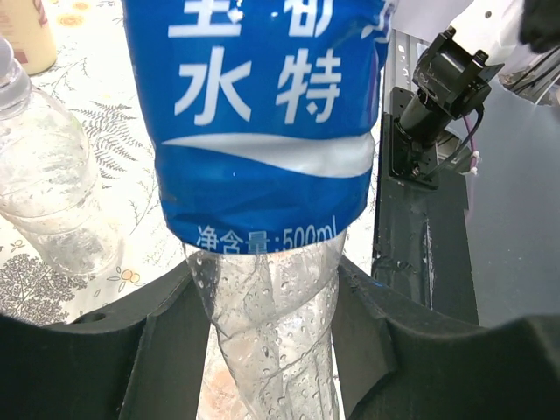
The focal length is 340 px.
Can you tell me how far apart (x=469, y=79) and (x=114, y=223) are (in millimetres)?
412

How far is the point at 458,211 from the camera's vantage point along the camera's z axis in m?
0.449

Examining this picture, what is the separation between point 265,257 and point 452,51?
0.419 meters

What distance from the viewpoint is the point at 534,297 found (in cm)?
40.1

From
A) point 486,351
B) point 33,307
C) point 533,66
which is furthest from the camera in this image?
point 533,66

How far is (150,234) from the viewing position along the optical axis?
334 millimetres

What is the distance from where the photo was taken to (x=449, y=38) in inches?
15.05

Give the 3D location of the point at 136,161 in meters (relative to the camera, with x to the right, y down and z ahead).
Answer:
(-0.150, -0.057, 0.376)

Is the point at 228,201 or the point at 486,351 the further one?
the point at 228,201

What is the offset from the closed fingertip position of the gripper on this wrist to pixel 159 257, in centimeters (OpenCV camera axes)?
(-10.6, 2.4, 17.4)

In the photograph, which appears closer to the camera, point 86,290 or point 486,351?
point 486,351

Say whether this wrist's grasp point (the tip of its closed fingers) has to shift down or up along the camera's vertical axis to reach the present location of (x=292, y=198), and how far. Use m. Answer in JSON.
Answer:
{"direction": "up", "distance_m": 0.021}

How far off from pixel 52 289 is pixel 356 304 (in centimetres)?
28.9

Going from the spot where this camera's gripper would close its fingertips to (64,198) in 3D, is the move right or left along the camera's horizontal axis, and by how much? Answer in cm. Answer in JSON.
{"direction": "left", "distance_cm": 11.8}

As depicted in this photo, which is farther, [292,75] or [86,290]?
[86,290]

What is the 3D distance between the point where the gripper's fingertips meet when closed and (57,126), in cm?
12.8

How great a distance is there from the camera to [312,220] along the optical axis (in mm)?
73

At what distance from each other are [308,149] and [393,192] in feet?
1.330

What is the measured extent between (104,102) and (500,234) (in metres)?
0.527

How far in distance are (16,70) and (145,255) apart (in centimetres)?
20.2

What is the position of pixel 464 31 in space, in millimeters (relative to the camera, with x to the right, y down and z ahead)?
(209, -198, 370)

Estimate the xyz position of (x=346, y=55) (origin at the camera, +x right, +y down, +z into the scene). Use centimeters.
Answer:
(1.4, -2.9, 6.2)

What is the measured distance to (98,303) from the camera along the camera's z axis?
0.290m

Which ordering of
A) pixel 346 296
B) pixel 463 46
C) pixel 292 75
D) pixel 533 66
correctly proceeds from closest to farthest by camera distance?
pixel 292 75 < pixel 346 296 < pixel 463 46 < pixel 533 66

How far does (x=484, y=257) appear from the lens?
416mm

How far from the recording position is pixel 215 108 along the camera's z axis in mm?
60

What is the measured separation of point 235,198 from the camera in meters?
0.067
